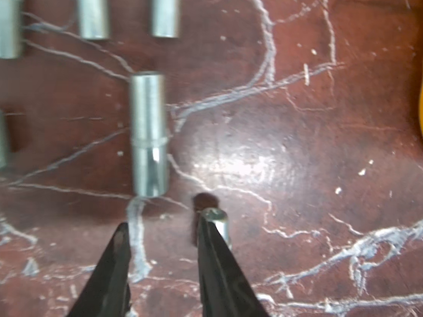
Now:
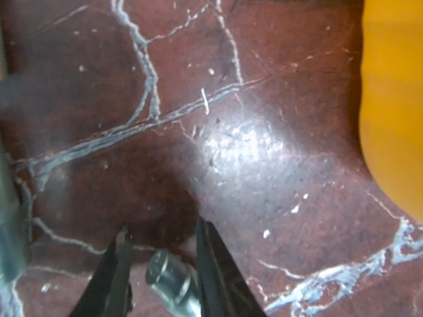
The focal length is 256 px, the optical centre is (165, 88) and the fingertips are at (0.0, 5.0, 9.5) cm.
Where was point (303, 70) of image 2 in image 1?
[379, 59]
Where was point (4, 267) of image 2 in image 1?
[150, 184]
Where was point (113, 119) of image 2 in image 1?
[238, 80]
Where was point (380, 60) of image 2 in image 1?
out of view
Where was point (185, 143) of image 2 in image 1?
[287, 106]
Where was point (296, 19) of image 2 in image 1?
[377, 19]
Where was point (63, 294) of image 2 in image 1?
[176, 223]
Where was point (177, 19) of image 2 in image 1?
[295, 10]
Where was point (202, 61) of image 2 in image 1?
[308, 43]
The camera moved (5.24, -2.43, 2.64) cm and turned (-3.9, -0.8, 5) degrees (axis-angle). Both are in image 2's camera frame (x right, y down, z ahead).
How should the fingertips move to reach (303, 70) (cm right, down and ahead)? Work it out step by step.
Match in image 1: (379, 59)
Lens distortion: small
Without the rotation = (379, 59) rotated by (3.9, 0.8, -5) degrees = (384, 21)
Shift in x = 384 - 303 = 81 px
Pixels from centre = 384 - 165 = 219 px
Depth = (focal length * move right - pixels from centre * move ahead) / shift = (256 * 5.24 - 219 * 2.64) / 81 = (1341.44 - 578.16) / 81 = 763.28 / 81 = 9.4 cm
Right of the camera = (x - centre x) * depth / focal length = (303 - 165) * 9.4 / 256 = 5.1 cm
Down from the camera = (y - centre y) * depth / focal length = (70 - 88) * 9.4 / 256 = -0.7 cm
Offset = (right, down, depth) - fingertips = (5.1, -0.7, 9.4) - (0.0, 5.0, 9.5) = (5.1, -5.7, -0.1) cm
Would closing now pinch that exact spot? no
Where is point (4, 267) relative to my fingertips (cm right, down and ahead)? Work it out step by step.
Match in image 1: (150, 184)
Lens distortion: small
Without the rotation = (150, 184) rotated by (3.9, 0.8, -5) degrees = (161, 165)
Shift in x = 161 - 4 = 157 px
Pixels from centre = 161 - 165 = -4 px
Depth = (focal length * move right - pixels from centre * move ahead) / shift = (256 * 5.24 - (-4) * 2.64) / 157 = (1341.44 - (-10.56)) / 157 = 1352 / 157 = 8.6 cm
Right of the camera ≈ -5.4 cm
Down from the camera ≈ 5.7 cm
Offset = (right, down, depth) - fingertips = (-5.4, 5.7, 8.6) - (0.0, 5.0, 9.5) = (-5.4, 0.7, -0.9) cm
Would closing now pinch that exact spot? no
